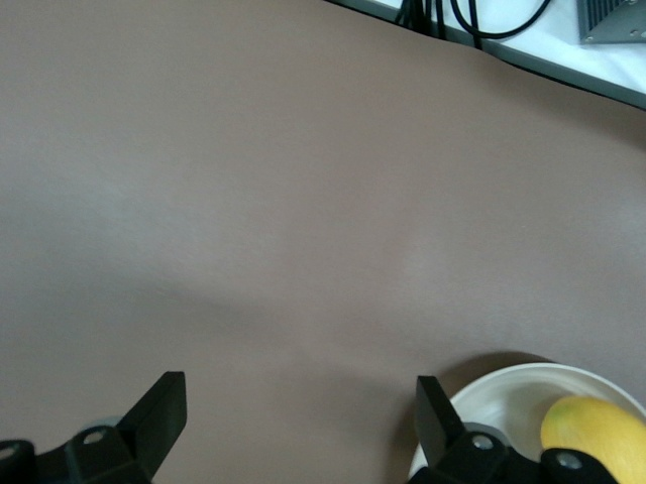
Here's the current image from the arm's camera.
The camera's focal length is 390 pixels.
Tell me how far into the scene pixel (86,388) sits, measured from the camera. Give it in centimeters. Close to 29.7cm.
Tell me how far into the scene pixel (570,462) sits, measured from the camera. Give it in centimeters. Close to 9.4cm.
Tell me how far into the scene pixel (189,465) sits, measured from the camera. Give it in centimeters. Close to 29.4cm.
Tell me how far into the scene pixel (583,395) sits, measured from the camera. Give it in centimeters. Close to 28.6cm.
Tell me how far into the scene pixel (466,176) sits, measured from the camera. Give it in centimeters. Close to 31.7cm.
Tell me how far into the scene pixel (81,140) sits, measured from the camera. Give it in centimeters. Close to 31.3cm.
